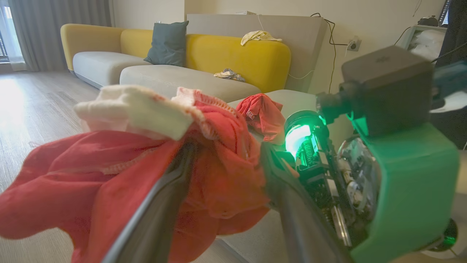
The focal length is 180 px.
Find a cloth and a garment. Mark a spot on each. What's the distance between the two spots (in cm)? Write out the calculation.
Cloth: at (260, 110), depth ≈ 51.2 cm
Garment: at (260, 35), depth ≈ 144.3 cm
Difference across the image ≈ 71.0 cm
Depth difference = 144.3 - 51.2 = 93.1 cm
Total distance = √(difference across the image² + depth difference²) = √(71.0² + 93.1²) = 117.1 cm
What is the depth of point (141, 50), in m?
2.172
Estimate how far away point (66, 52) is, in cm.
214.8
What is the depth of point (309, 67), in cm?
146.2
